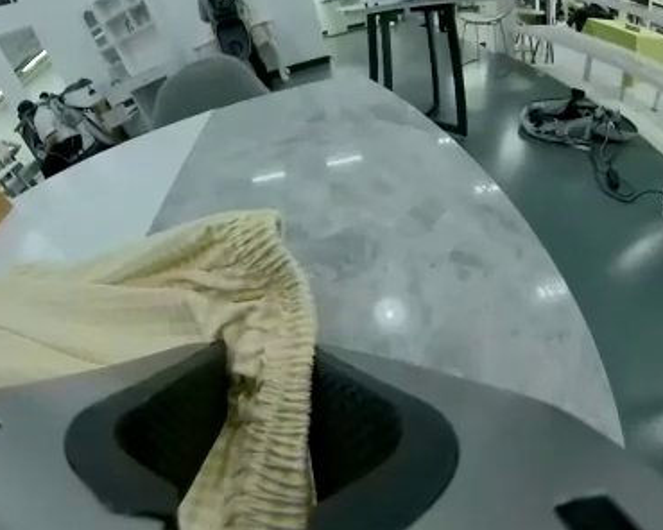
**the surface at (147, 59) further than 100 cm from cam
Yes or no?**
Yes

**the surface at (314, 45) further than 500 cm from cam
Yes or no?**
No

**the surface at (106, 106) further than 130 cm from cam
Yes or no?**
Yes

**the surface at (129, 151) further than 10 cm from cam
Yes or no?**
Yes

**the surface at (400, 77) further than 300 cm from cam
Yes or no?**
No

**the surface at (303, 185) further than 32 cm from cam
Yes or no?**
No

